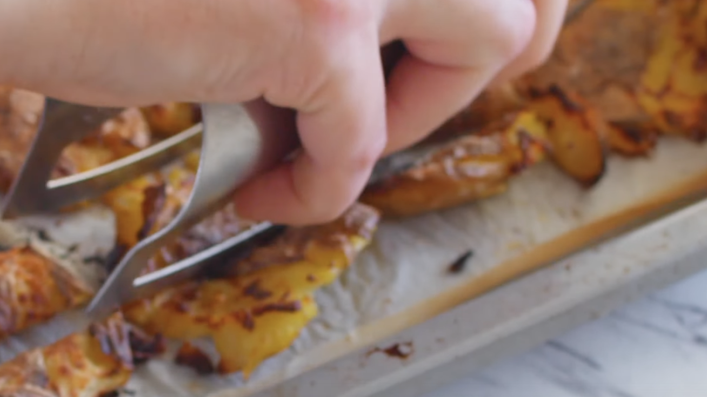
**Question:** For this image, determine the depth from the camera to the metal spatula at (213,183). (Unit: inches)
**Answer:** 15.5 in.

